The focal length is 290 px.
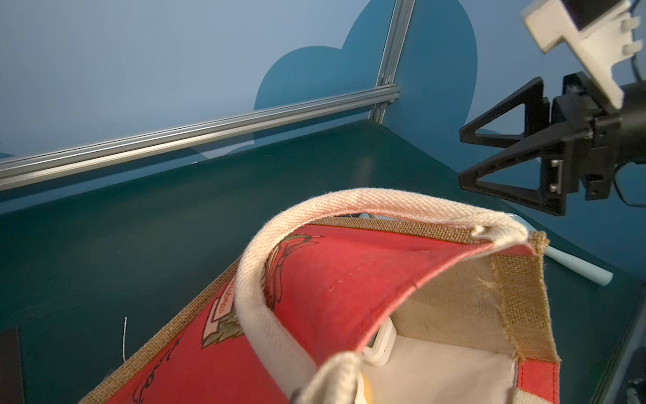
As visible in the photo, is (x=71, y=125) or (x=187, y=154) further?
(x=187, y=154)

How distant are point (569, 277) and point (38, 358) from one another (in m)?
0.81

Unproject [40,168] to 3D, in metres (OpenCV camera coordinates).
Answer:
(-0.423, -0.046, 0.431)

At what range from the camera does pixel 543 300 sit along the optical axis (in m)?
0.22

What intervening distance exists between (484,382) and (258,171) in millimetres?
501

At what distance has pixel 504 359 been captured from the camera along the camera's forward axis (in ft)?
0.94

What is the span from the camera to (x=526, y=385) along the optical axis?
0.26 meters

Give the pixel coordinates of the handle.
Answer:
[251, 295]

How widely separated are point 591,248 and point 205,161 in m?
0.85

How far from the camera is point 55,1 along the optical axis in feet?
1.29

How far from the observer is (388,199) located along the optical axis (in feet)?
0.50

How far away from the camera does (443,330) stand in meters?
0.30

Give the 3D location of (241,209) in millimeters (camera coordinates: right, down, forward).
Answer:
(-148, 15, 523)

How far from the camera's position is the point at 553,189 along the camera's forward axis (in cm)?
23.4

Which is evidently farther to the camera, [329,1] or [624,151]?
[329,1]

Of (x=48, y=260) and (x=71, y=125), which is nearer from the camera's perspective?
(x=48, y=260)

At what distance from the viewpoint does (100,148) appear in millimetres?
477

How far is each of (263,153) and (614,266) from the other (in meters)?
0.78
